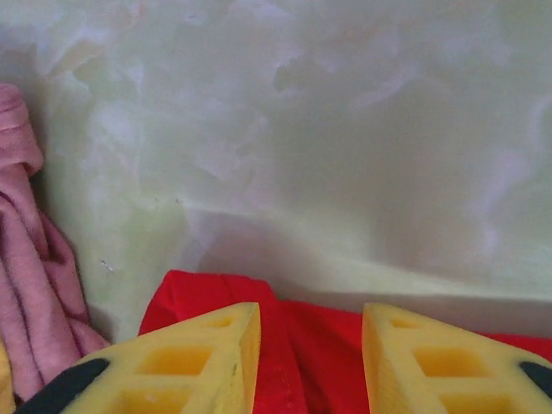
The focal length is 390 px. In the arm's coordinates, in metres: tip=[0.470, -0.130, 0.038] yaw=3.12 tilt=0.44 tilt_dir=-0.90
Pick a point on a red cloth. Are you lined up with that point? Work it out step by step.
Red cloth: pixel (311, 360)
Where the gripper would land: (328, 269)
Gap right in the image ≈ -0.002 m
Gap up in the image ≈ -0.021 m
Image right, in the arm's axes = (cos(yaw), sin(yaw)) = (cos(3.12), sin(3.12)) = (-1.000, 0.022)
Image up, in the arm's axes = (-sin(yaw), cos(yaw)) = (-0.022, -1.000)
Move = gap right * image right + gap up * image up = -0.002 * (-1.000, 0.022) + (-0.021) * (-0.022, -1.000) = (0.002, 0.021) m
New position = tip + move = (0.470, -0.130) + (0.002, 0.021) = (0.472, -0.109) m
Length of the move = sqrt(0.002^2 + 0.021^2) = 0.021 m
Lined up (within 0.02 m)? 0.021 >= 0.02, so no
